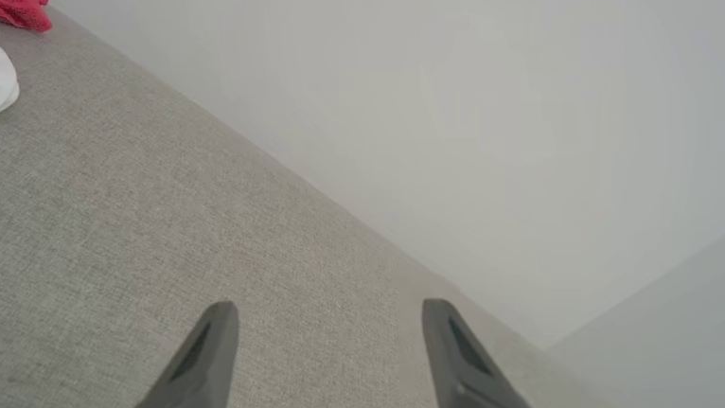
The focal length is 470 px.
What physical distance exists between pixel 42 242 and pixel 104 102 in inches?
5.60

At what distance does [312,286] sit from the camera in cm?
30.3

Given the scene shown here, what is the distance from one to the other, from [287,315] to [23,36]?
10.20 inches

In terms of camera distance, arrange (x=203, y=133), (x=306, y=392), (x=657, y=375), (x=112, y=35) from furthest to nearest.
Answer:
(x=657, y=375) → (x=112, y=35) → (x=203, y=133) → (x=306, y=392)

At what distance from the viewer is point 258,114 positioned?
22.16 inches

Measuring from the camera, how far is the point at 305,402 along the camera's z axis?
0.231 metres

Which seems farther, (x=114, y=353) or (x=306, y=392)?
(x=306, y=392)

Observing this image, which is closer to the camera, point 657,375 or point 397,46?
point 397,46

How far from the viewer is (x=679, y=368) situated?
2.981ft

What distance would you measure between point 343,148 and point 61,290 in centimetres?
43.6

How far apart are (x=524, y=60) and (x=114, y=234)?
0.487 meters

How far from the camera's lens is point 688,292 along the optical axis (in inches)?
31.15

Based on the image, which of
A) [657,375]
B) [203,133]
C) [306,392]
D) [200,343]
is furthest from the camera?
[657,375]

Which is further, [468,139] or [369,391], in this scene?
[468,139]

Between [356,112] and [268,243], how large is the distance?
0.306 meters

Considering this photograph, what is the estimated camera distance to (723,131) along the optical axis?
0.622 meters

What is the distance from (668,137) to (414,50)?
0.361m

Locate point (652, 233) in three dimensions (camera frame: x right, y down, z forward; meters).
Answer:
(0.434, 0.044, 0.710)

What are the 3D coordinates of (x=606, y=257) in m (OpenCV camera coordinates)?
(0.377, 0.084, 0.732)

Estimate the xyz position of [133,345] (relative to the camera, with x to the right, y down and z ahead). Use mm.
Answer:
(-99, 61, 192)

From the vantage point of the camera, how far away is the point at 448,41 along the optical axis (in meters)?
0.537

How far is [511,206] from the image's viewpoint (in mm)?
667

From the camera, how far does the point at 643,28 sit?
0.545 m
